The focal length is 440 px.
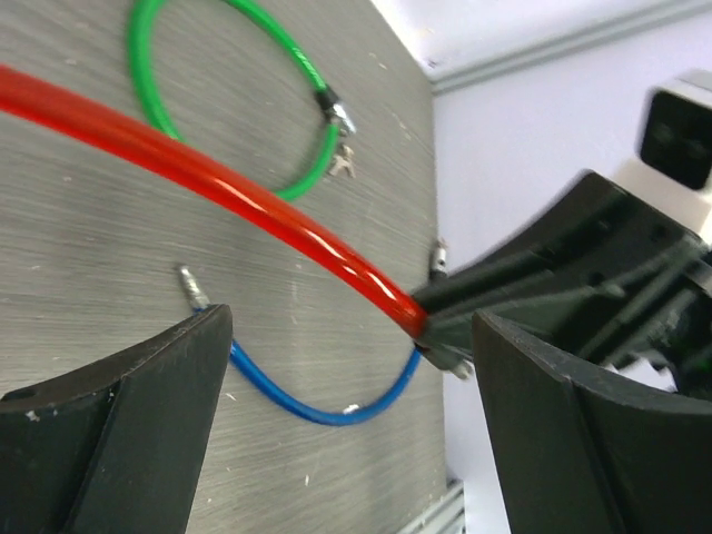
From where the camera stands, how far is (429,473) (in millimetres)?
624

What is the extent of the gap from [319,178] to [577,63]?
0.55 metres

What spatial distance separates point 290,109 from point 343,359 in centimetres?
26.1

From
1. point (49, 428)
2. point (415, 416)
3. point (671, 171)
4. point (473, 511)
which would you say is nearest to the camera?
point (49, 428)

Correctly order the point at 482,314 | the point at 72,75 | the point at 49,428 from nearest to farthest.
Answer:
the point at 49,428
the point at 482,314
the point at 72,75

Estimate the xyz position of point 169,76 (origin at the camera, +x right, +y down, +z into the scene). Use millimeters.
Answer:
(-134, -138, 310)

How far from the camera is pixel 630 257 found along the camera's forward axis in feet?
0.62

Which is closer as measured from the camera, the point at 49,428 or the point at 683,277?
the point at 49,428

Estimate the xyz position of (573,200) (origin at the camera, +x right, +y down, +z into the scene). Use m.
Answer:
(0.108, -0.034, 0.215)

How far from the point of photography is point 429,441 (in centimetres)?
63.6

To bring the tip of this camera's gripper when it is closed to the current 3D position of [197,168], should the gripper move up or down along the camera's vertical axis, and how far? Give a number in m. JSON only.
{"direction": "up", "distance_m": 0.049}

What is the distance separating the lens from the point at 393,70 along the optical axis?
660mm

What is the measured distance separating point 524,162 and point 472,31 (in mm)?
235

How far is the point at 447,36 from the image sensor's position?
73.0cm

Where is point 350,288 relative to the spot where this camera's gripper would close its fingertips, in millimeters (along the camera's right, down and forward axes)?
(-4, 6, 341)

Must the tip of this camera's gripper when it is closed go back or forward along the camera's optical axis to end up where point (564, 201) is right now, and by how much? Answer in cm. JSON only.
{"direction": "forward", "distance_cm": 6.8}

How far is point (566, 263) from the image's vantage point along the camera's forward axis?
217 millimetres

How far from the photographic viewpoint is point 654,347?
0.24 m

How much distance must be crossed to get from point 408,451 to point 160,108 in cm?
49.0

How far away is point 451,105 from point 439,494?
67.8cm

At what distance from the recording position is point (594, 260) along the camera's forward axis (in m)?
0.19

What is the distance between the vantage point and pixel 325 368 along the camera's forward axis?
17.14 inches

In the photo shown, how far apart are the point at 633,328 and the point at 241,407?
10.54 inches

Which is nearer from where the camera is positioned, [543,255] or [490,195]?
[543,255]

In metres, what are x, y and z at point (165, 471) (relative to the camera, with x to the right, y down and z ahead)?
(-0.044, 0.047, 0.099)

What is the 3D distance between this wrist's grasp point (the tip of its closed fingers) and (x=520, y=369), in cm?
6.0
